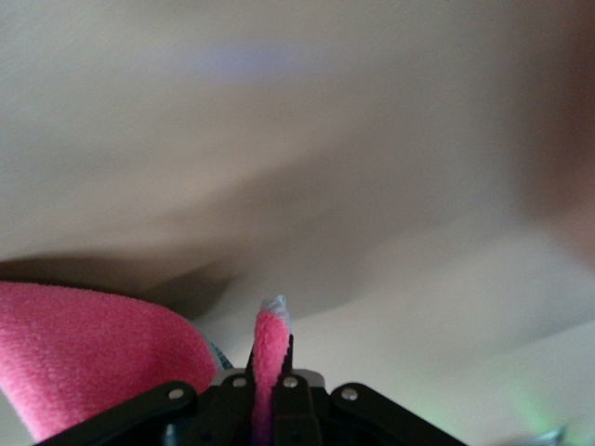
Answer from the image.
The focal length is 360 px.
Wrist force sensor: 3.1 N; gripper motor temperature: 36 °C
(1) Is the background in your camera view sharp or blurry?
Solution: Blurry
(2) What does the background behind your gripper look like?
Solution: A plain, pale, off-white surface
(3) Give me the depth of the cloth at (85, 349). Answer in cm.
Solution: 14.0 centimetres
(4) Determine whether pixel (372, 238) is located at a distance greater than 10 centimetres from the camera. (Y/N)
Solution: Y
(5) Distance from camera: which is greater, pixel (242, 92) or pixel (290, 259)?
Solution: pixel (290, 259)
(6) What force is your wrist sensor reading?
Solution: 3.1 N
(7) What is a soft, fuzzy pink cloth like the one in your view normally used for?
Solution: It is normally used for wiping or drying things.
